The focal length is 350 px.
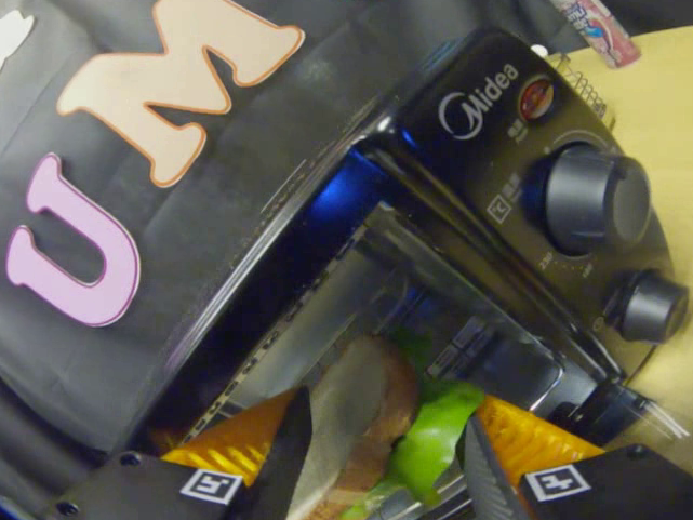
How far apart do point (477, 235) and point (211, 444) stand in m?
0.103

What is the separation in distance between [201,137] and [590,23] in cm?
57.0

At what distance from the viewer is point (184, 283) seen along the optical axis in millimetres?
542

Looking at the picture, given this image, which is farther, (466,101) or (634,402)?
(634,402)

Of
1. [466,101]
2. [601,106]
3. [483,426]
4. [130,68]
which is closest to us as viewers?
[466,101]

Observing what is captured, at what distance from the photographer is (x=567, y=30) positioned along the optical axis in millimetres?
552

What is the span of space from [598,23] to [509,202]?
1.403 feet

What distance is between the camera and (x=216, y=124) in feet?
1.598

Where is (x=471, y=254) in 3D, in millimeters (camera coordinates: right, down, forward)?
(32, -1, 87)

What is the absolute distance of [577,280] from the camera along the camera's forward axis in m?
0.093

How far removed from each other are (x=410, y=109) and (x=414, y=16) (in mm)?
647

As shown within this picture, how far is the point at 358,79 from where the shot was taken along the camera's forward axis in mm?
515

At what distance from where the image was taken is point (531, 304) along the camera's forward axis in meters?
0.095

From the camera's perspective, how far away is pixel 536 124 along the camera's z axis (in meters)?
0.079

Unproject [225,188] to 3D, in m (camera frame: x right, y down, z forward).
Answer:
(-0.190, -0.124, 0.518)

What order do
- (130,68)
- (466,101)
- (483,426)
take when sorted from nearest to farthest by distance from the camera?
1. (466,101)
2. (483,426)
3. (130,68)

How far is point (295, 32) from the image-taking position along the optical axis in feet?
1.535

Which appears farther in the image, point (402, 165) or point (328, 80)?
point (328, 80)

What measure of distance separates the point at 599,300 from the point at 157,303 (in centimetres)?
60.5

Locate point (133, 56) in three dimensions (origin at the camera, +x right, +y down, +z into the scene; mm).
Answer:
(-370, -375, 411)

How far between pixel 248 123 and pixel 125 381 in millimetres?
584

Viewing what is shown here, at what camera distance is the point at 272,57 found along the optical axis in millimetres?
473
